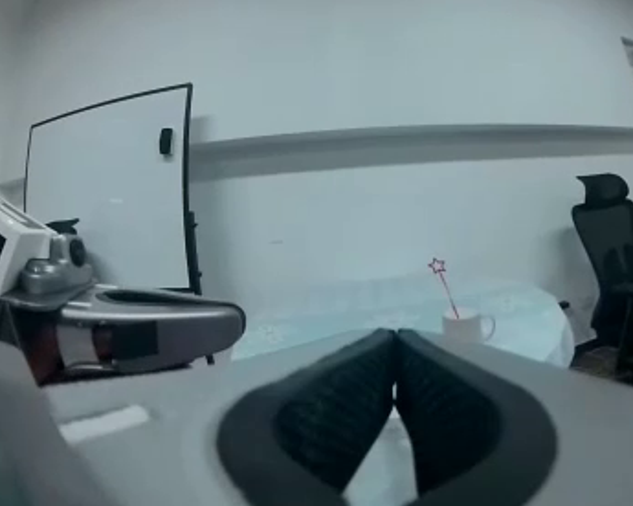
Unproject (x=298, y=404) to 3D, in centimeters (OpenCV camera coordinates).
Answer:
(-0.7, 4.2, 7.8)

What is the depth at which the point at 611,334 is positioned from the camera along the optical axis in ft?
2.717

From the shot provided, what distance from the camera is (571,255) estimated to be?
4.019 ft

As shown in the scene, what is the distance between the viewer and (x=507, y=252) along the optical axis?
1.280m

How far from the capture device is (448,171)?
4.174 ft

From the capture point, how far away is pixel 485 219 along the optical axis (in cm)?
127.6

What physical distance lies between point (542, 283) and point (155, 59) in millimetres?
2542

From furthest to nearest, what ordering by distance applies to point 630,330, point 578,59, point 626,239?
point 578,59, point 626,239, point 630,330

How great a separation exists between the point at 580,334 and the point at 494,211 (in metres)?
1.060

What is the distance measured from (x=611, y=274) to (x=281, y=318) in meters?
1.432

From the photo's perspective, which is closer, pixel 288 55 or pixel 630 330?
pixel 630 330

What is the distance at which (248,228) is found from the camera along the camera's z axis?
144.3 centimetres

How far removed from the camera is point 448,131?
1.201m

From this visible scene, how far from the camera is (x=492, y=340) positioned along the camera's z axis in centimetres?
57.2

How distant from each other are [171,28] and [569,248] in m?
2.688

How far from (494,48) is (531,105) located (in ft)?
1.265

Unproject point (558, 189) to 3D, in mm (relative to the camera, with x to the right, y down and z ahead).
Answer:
(1396, -317, 1187)

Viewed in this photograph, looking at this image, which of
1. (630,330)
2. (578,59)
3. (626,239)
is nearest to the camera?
(630,330)

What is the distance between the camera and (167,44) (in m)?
1.261

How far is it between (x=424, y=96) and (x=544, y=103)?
0.710m

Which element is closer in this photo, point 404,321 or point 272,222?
point 404,321

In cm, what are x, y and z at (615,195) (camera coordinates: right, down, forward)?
(144.4, -21.0, 83.8)

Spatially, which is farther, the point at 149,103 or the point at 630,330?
the point at 149,103
